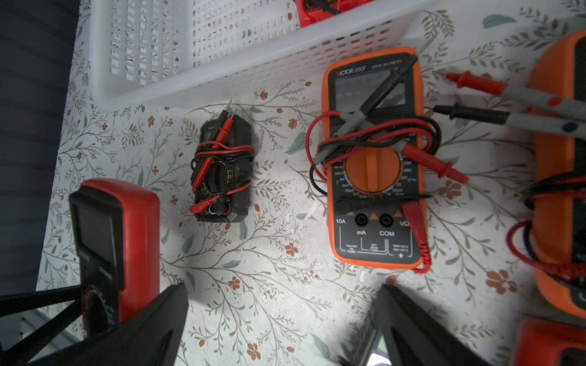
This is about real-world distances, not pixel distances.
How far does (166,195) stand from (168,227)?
0.047 metres

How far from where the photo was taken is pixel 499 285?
0.172 meters

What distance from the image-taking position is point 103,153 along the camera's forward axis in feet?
1.277

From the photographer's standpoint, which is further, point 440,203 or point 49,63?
point 49,63

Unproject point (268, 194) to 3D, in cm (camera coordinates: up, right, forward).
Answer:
(-1.7, -2.0, 25.8)

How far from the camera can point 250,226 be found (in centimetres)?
26.3

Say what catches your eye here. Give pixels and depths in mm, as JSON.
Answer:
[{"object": "orange multimeter", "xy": [373, 164], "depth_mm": 173}, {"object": "small black multimeter", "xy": [224, 170], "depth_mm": 244}]

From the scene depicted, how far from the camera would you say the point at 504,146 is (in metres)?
0.179

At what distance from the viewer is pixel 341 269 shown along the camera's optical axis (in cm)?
21.9

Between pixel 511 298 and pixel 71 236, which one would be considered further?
pixel 71 236

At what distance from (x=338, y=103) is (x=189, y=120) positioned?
0.234 m

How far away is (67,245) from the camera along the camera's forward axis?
1.331 ft

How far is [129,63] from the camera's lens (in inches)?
10.38

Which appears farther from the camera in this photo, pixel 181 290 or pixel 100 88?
pixel 100 88

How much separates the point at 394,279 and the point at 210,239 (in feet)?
0.741

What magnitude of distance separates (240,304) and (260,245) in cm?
7.4

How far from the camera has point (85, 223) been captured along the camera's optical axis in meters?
0.165

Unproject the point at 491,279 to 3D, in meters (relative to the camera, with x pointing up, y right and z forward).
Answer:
(-0.079, 0.176, 0.174)
